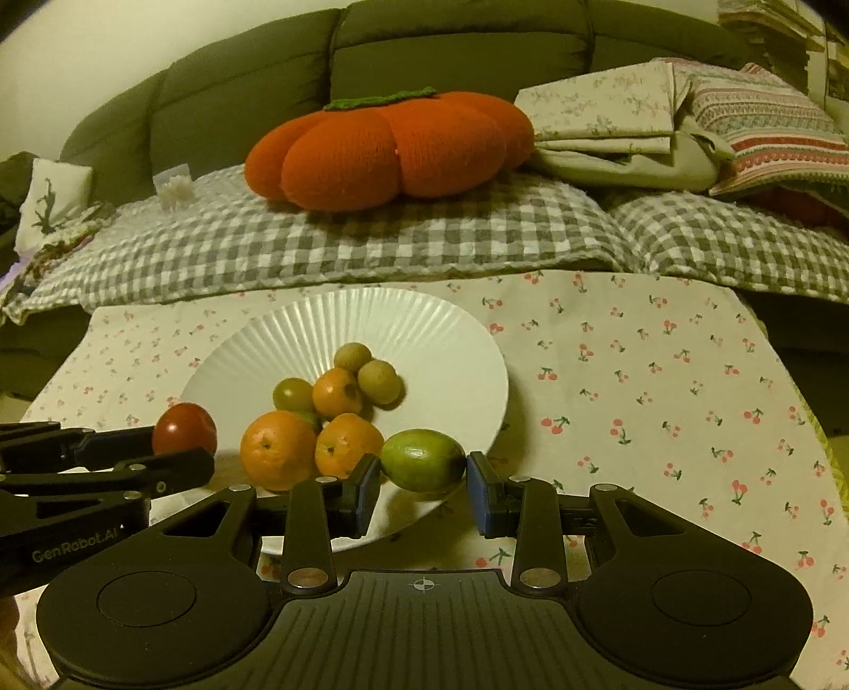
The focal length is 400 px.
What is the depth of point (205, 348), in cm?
33.6
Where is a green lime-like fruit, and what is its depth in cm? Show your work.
Pixel: (423, 459)
Edge pixels: (406, 490), (440, 432)
Size in pixels = sqrt((440 - 406)**2 + (490 - 432)**2) = 67 px
Actual size ~ 2.4 cm
Depth = focal length * actual size / size in pixels = 400 * 2.4 / 67 = 14.3 cm
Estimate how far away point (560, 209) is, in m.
0.390
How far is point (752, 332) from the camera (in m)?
0.256
